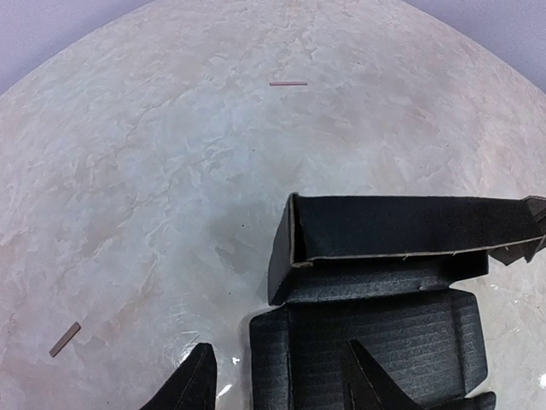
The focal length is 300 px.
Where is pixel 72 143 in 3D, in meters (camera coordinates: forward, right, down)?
(0.212, -0.170, -0.052)

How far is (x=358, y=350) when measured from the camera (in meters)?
0.083

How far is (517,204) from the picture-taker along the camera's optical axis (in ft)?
0.378

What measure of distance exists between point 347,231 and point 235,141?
14.6 centimetres

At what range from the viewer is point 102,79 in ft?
0.829

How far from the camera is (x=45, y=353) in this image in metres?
0.134

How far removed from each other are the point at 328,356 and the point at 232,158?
147mm

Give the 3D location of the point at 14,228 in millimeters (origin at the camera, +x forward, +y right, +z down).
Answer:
(170, -198, 17)

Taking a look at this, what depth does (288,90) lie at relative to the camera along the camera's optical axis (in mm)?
257

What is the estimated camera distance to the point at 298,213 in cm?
10.1

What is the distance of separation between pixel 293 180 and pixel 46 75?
31.2 centimetres

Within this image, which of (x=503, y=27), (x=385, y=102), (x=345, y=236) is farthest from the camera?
(x=503, y=27)

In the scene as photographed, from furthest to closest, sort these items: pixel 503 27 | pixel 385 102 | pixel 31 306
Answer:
pixel 503 27 > pixel 385 102 > pixel 31 306

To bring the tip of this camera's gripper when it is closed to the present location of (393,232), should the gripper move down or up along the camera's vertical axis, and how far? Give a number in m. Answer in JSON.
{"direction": "up", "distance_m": 0.041}

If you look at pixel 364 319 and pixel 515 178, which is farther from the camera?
pixel 515 178

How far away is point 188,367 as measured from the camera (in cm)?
7.5

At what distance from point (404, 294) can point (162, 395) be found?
15.9 centimetres

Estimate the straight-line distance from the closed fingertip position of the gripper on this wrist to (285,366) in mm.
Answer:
66

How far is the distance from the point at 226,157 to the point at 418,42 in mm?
330

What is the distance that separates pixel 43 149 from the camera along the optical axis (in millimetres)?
207

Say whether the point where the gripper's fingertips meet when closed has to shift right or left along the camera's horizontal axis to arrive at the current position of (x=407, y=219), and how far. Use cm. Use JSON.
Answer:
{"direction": "right", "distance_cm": 4.8}

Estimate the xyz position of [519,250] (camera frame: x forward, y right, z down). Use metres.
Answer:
(0.125, 0.134, 0.025)

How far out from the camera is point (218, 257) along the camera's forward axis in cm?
17.8

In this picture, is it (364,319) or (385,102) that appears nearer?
(364,319)

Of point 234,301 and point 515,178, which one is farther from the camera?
point 515,178

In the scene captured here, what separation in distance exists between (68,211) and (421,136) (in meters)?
0.296

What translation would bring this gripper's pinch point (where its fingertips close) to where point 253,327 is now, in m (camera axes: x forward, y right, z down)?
(0.064, -0.012, 0.017)
